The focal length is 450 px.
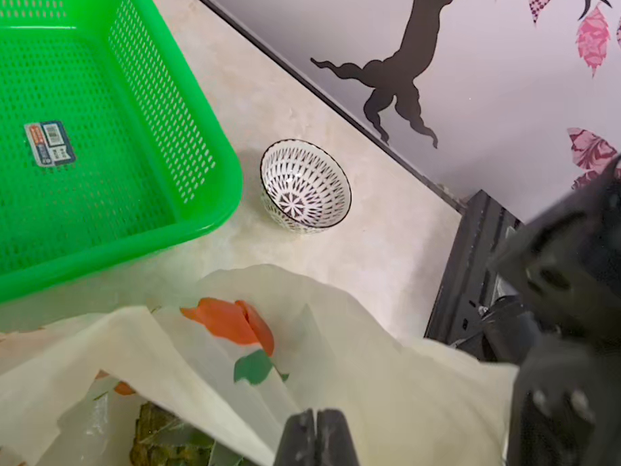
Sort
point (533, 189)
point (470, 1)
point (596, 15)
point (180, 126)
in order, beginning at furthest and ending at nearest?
point (533, 189)
point (470, 1)
point (596, 15)
point (180, 126)

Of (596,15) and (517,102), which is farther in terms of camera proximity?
(517,102)

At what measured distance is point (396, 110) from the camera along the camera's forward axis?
74.4 cm

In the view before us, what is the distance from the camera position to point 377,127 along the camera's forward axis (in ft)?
2.556

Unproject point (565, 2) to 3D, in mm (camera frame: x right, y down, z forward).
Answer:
(323, -274, 551)

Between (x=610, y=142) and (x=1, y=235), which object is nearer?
(x=1, y=235)

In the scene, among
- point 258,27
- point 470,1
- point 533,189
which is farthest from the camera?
point 258,27

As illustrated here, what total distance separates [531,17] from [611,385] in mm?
595

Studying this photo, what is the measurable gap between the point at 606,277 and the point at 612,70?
0.603 meters

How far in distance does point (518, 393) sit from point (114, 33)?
1.822 feet

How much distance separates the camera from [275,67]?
2.272ft

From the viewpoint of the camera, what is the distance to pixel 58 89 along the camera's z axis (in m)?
0.491

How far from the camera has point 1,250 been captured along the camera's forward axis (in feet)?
1.282

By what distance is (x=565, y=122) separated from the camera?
63.7 cm

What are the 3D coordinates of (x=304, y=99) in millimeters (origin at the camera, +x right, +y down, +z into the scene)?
(-9, -194, 683)

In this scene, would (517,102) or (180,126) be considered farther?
(517,102)

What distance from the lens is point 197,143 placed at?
0.455 metres

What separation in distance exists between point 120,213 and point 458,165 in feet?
1.756

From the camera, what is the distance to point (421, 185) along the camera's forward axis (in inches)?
27.90

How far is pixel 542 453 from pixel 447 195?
2.220ft

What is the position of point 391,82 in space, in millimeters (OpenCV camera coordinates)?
(131, -231, 718)

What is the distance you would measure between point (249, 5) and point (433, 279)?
0.521 meters

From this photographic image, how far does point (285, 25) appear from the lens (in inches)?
29.26
